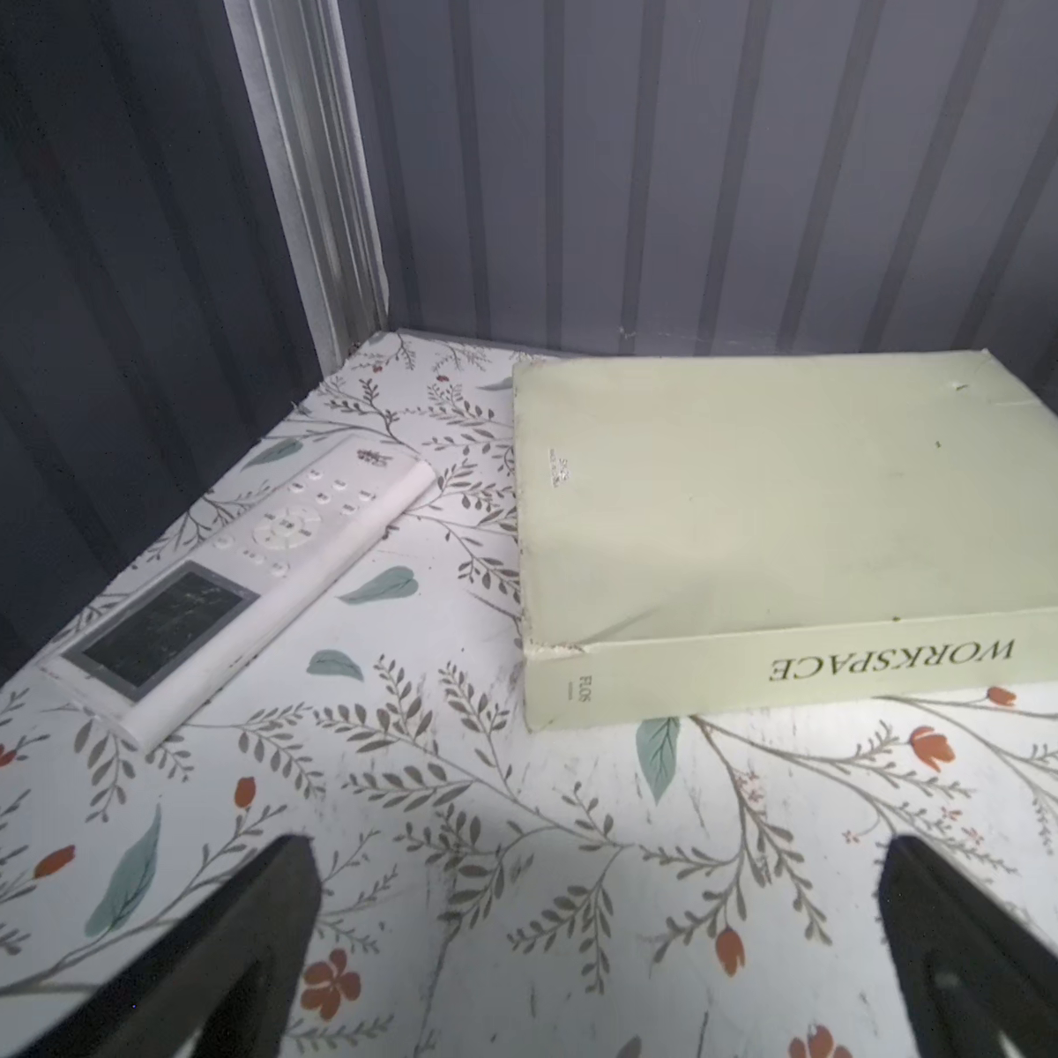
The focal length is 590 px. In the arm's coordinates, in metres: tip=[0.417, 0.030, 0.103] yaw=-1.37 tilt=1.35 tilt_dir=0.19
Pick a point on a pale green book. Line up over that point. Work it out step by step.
Pale green book: at (799, 531)
Where the gripper would land: (571, 1026)
Offset right in the image ≈ 0.082 m
Offset up in the image ≈ 0.135 m
Image right, in the arm's axes = (cos(yaw), sin(yaw)) = (cos(-1.37), sin(-1.37)) = (0.199, -0.980)
Image up, in the arm's axes = (-sin(yaw), cos(yaw)) = (0.980, 0.199)
Move = offset right · image right + offset up · image up = 0.082 · (0.199, -0.980) + 0.135 · (0.980, 0.199) = (0.149, -0.053) m
Target = tip + move = (0.417, 0.030) + (0.149, -0.053) = (0.566, -0.023) m
Distance to move = √(0.149² + (-0.053)²) = 0.158 m
Lined up already (within 0.02 m)? 0.158 ≥ 0.02, so no
